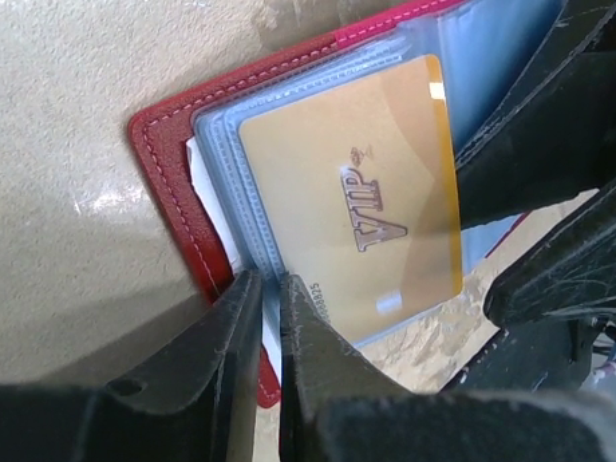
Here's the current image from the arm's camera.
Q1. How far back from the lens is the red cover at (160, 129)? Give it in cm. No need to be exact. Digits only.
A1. 12

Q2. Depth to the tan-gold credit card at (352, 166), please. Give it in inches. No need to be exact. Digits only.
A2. 5

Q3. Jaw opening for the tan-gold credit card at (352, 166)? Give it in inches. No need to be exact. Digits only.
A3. 2

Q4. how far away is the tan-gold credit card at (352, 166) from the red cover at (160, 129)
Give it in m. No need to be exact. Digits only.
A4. 0.05

